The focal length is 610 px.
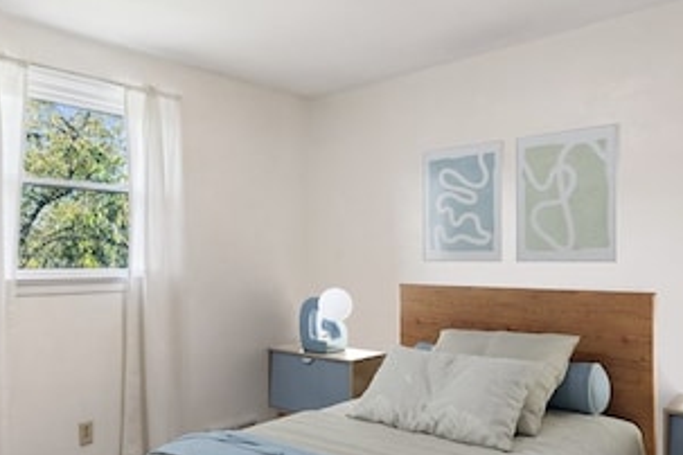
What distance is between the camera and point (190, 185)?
372 cm

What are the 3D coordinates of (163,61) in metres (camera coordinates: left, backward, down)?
(1.09, -3.58, -0.99)

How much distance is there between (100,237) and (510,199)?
233cm

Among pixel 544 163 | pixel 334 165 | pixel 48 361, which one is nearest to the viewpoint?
pixel 48 361

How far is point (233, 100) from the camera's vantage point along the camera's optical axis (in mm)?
4022

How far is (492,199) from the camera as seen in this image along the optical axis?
143 inches

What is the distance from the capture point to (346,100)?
4398mm

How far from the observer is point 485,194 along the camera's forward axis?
12.0ft

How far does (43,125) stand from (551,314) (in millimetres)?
2862

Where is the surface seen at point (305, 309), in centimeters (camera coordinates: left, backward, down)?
(26, -384, 53)

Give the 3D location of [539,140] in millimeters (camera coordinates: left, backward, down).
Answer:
(-1027, -3479, -454)

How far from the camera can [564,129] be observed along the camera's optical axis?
11.2 feet

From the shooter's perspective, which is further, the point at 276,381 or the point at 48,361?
the point at 276,381

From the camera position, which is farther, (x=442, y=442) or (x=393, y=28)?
(x=393, y=28)

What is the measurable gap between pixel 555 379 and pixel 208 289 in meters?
2.06

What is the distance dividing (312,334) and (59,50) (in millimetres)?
2194

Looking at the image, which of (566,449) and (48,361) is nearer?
(566,449)

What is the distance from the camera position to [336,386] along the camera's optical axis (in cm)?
360

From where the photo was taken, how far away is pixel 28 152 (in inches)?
119

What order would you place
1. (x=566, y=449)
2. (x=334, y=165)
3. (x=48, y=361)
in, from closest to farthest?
(x=566, y=449) → (x=48, y=361) → (x=334, y=165)

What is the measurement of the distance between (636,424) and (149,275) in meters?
2.57

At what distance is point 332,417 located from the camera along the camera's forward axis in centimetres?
280

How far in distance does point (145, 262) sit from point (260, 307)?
3.42 feet
